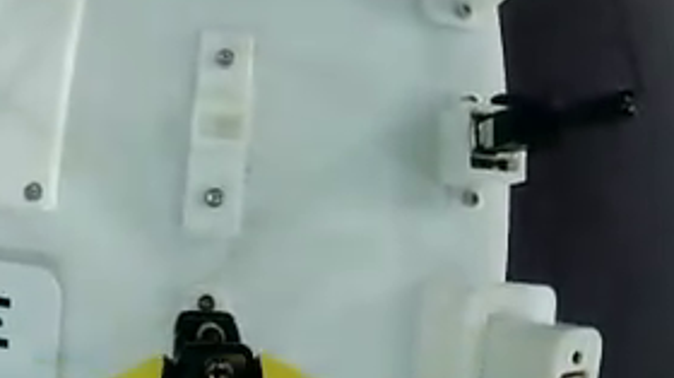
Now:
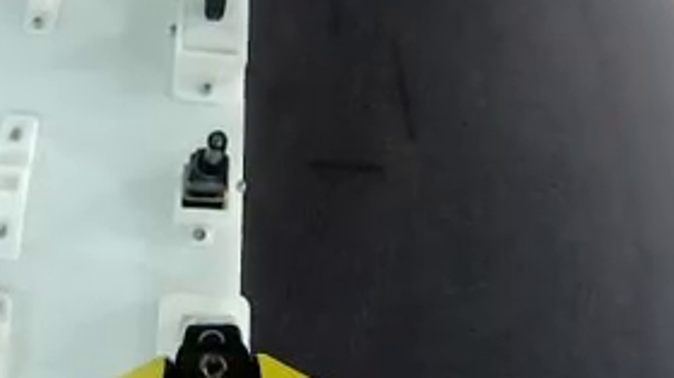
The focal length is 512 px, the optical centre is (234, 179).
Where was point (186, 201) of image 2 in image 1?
[474, 157]
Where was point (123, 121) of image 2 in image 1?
[369, 48]
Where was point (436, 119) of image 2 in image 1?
[656, 72]
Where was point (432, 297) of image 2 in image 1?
[653, 270]
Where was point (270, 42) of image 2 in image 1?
out of view
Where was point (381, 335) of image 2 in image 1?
[614, 313]
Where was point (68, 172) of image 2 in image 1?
[302, 114]
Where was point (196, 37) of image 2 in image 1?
out of view
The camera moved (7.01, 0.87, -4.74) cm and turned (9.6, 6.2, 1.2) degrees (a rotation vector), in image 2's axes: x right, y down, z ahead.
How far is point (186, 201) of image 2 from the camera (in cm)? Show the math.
Match in image 1: (474, 157)
Lens distortion: too large to triangulate
Estimated depth ≈ 18.5 cm
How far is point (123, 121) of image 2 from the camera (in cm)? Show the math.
Match in image 1: (369, 48)
Lens distortion: too large to triangulate
Estimated depth ≈ 20.7 cm
